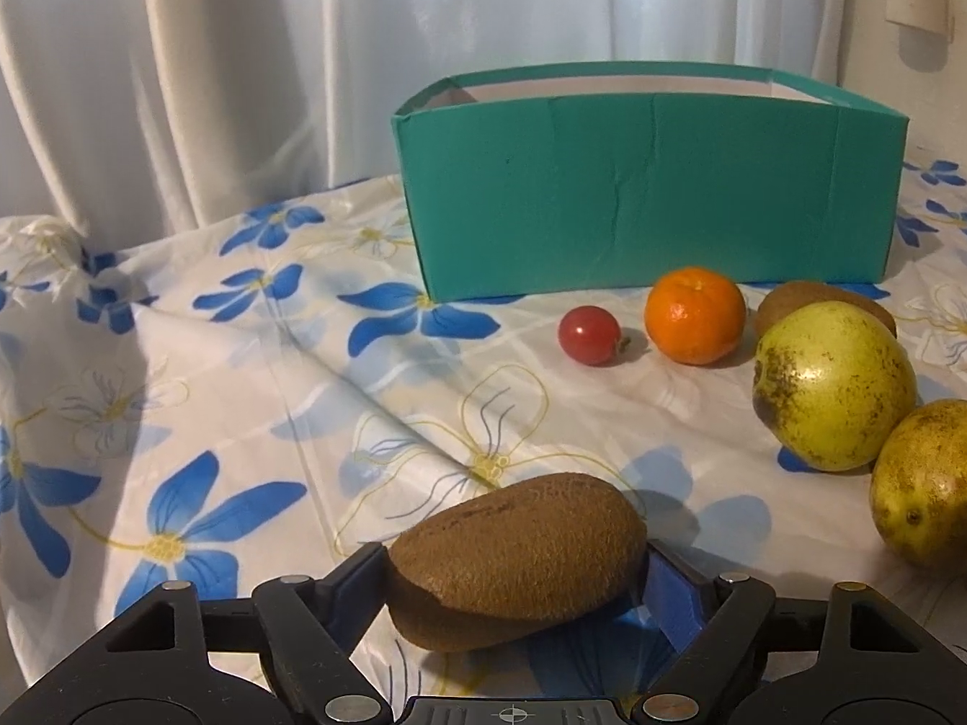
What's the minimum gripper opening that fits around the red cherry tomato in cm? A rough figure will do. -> 3 cm
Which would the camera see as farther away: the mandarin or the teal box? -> The teal box
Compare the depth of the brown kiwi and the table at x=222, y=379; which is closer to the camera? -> The brown kiwi
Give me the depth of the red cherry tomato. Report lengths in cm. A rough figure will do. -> 23 cm
